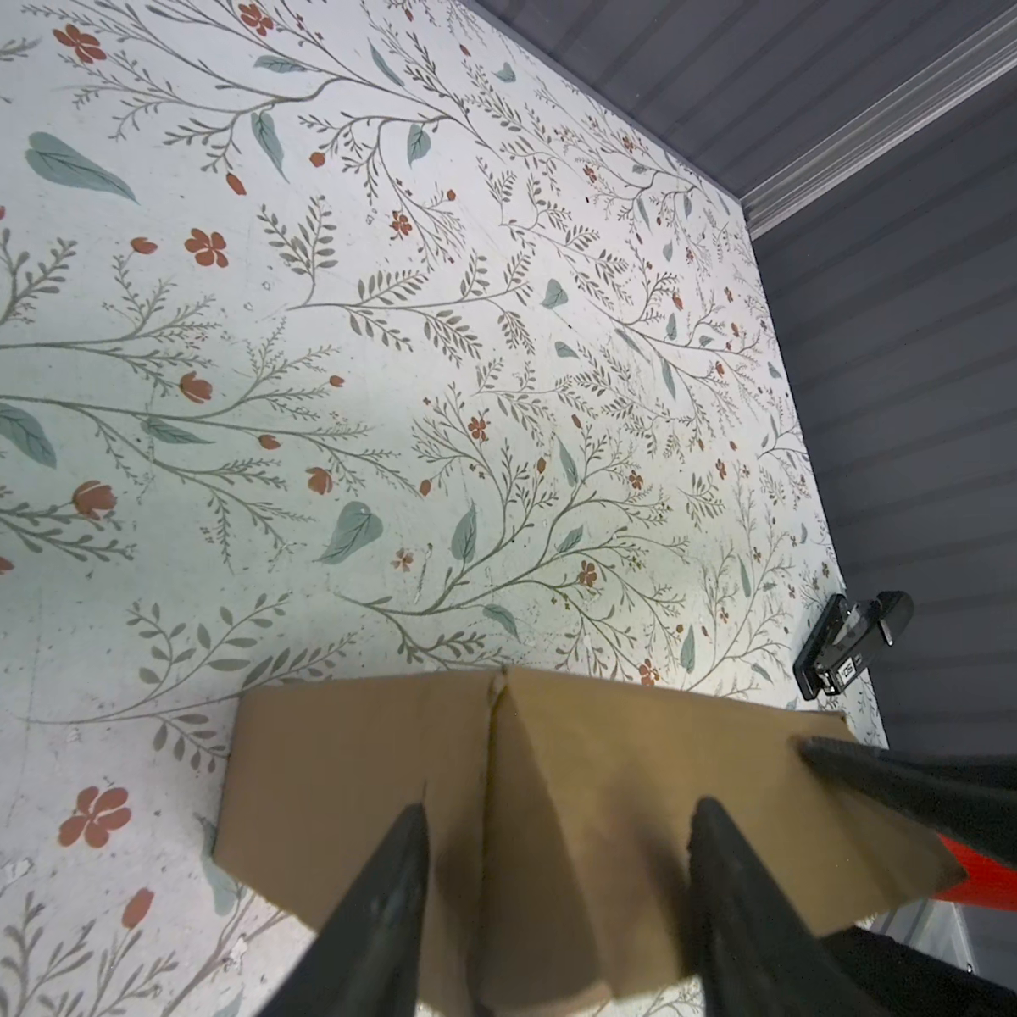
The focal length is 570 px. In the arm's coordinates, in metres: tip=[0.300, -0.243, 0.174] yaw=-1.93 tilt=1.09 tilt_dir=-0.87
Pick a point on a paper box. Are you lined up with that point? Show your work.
Paper box: at (558, 771)
Going straight down, the gripper lands at: (555, 830)
Error right in the image ≈ -0.008 m
Error up in the image ≈ 0.009 m
Image right, in the arm's axes = (cos(yaw), sin(yaw)) = (cos(-1.93), sin(-1.93)) = (-0.352, -0.936)
Image up, in the arm's axes = (-sin(yaw), cos(yaw)) = (0.936, -0.352)
Move = error right · image right + error up · image up = -0.008 · (-0.352, -0.936) + 0.009 · (0.936, -0.352) = (0.011, 0.004) m
Target = tip + move = (0.300, -0.243) + (0.011, 0.004) = (0.311, -0.239) m
Distance to move = √(0.011² + 0.004²) = 0.012 m
Lined up (within 0.02 m)? 0.012 < 0.02, so yes
